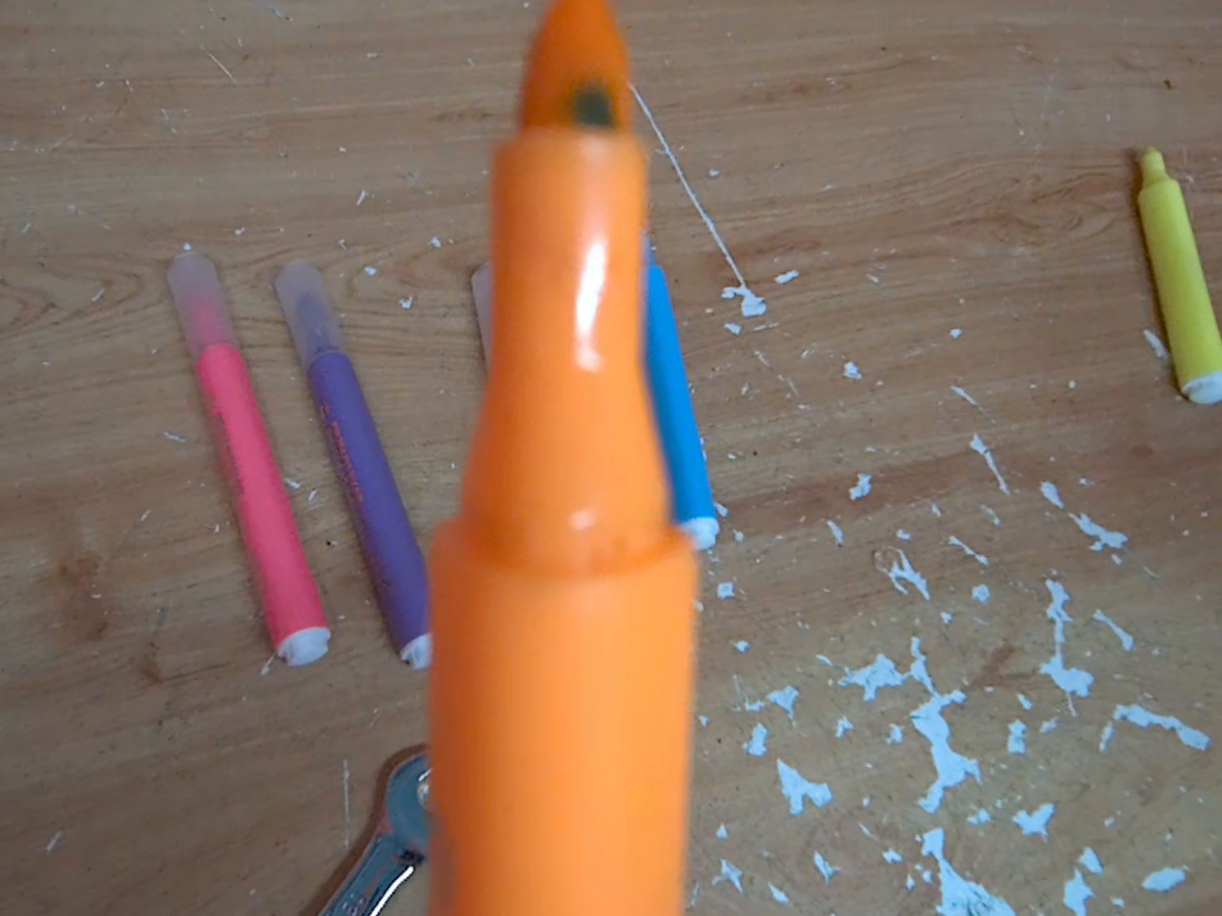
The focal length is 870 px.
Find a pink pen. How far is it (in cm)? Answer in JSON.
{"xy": [284, 578], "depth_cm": 24.7}
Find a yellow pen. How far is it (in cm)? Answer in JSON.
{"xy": [1200, 370], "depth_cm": 33.1}
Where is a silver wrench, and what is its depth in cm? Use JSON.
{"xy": [387, 862], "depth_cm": 22.9}
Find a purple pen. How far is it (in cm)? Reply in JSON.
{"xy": [395, 556], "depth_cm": 25.6}
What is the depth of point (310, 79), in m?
0.345
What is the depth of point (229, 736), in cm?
24.0
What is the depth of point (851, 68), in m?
0.391
